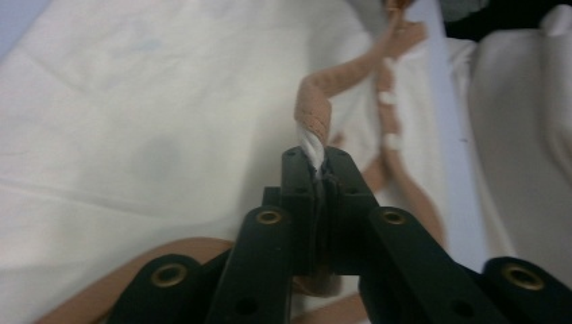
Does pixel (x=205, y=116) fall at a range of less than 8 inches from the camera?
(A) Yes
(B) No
(A) Yes
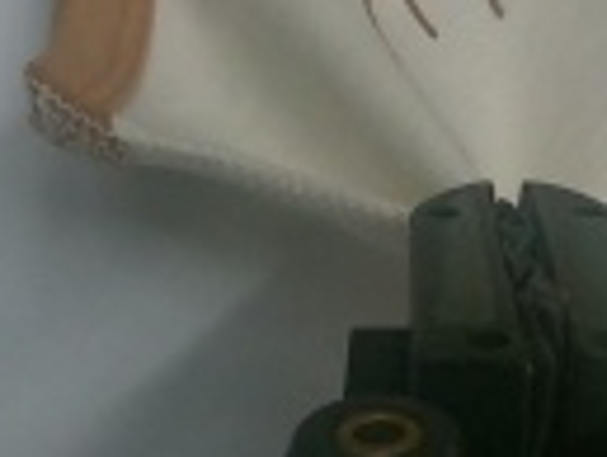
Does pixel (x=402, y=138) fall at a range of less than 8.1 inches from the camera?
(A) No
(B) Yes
(B) Yes
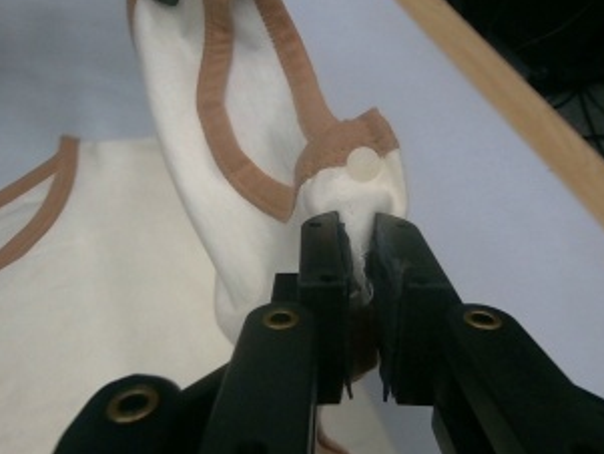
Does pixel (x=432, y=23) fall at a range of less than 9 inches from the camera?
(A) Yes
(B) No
(B) No
